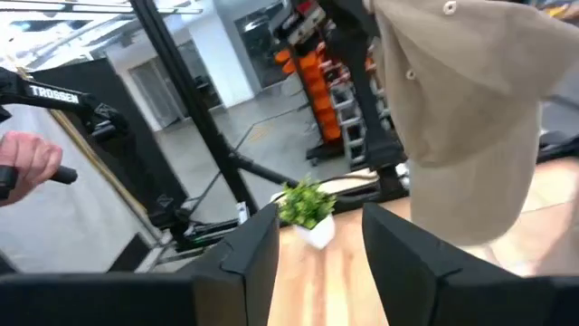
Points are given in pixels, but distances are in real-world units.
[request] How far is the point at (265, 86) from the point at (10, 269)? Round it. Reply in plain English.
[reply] Approximately 474 centimeters.
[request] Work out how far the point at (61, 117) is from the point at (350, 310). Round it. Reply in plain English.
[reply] About 255 centimeters.
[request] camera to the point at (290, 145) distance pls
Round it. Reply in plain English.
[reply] It's roughly 360 centimeters from the lens.
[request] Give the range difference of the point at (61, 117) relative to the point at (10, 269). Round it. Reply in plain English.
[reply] About 59 centimeters further away.
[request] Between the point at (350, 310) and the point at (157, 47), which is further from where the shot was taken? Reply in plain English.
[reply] The point at (157, 47), by depth.
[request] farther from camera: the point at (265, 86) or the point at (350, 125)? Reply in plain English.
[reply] That's the point at (265, 86).
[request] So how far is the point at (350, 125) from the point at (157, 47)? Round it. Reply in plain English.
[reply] Roughly 184 centimeters.
